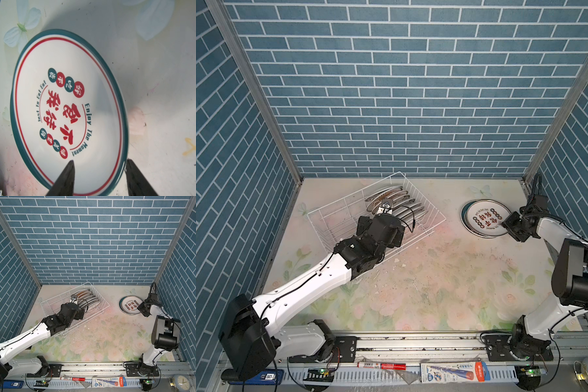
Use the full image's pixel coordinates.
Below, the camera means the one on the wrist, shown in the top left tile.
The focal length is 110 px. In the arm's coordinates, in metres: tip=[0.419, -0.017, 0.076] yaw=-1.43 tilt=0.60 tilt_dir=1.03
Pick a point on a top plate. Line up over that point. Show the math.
Top plate: at (68, 108)
Spot straight below the gripper: (119, 138)
Error right in the image: about -0.073 m
Error up in the image: about 0.035 m
Image right, in the arm's axes = (cos(yaw), sin(yaw)) = (cos(-1.43), sin(-1.43)) = (0.140, -0.990)
Image up, in the arm's axes = (-sin(yaw), cos(yaw)) = (0.990, 0.140)
Move = error right * image right + error up * image up = -0.073 * (0.140, -0.990) + 0.035 * (0.990, 0.140) = (0.024, 0.077) m
Goal = tip + move = (0.419, -0.017) + (0.024, 0.077) = (0.443, 0.060) m
Distance to move = sqrt(0.024^2 + 0.077^2) = 0.081 m
Lined up before moving (within 0.02 m)? 0.081 >= 0.02, so no
